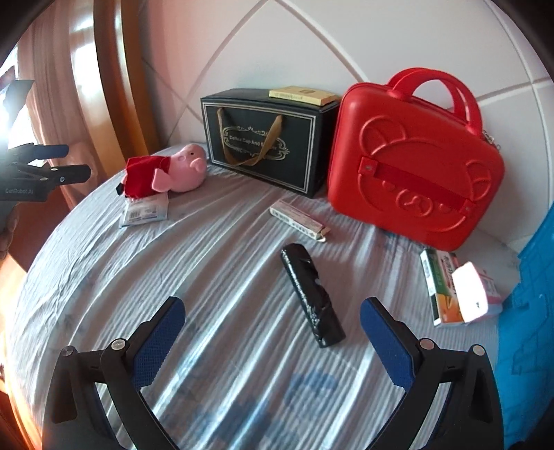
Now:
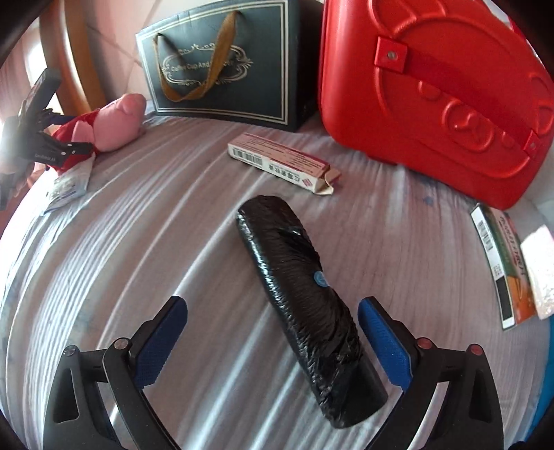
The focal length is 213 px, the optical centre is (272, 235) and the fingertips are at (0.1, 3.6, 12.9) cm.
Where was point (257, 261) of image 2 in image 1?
[290, 273]
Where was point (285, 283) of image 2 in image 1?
[302, 282]
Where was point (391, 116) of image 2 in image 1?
[366, 199]
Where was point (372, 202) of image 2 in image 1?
[350, 247]
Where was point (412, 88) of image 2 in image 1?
[379, 184]
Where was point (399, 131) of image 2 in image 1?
[371, 207]
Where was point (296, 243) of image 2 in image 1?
[308, 266]
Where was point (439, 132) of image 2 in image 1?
[395, 207]
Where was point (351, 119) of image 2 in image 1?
[343, 199]
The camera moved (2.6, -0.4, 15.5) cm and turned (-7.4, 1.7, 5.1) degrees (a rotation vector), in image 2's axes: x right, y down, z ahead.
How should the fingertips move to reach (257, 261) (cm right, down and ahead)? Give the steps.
In image 1: (290, 273)
Lens distortion: small
With the camera's turn undone = (290, 273) rotated by (7.4, -1.7, -5.1) degrees = (285, 244)
Shift in x = 285 - 257 = 28 px
Pixels from centre = 285 - 272 = 13 px
Depth = (focal length * move right - pixels from centre * move ahead) / shift = (213 * 2.6 - 13 * 15.5) / 28 = (553.8 - 201.5) / 28 = 352.3 / 28 = 12.6 cm
Right of the camera = (x - centre x) * depth / focal length = (257 - 272) * 12.6 / 213 = -0.9 cm
Down from the camera = (y - centre y) * depth / focal length = (261 - 235) * 12.6 / 213 = 1.5 cm
Offset = (right, down, depth) - fingertips = (-0.9, 1.5, 12.6) - (0.1, 3.6, 12.9) = (-1.0, -2.1, -0.3) cm
Between the fingers? no
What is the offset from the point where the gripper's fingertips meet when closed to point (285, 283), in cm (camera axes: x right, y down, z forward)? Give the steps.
In image 1: (302, 282)
Lens distortion: small
With the camera's turn undone = (302, 282) rotated by (7.4, -1.7, -5.1) degrees = (298, 251)
Shift in y = 251 - 283 = -32 px
Pixels from centre = 251 - 235 = 16 px
Depth = (focal length * move down - pixels from centre * move ahead) / shift = (213 * (-0.4) - 16 * 15.5) / (-32) = (-85.2 - 248) / (-32) = -333.2 / (-32) = 10.4 cm
Right of the camera = (x - centre x) * depth / focal length = (285 - 272) * 10.4 / 213 = 0.6 cm
Down from the camera = (y - centre y) * depth / focal length = (283 - 235) * 10.4 / 213 = 2.3 cm
Offset = (right, down, depth) - fingertips = (0.6, 2.3, 10.4) - (0.1, 3.6, 12.9) = (0.5, -1.3, -2.5) cm
Between the fingers? no
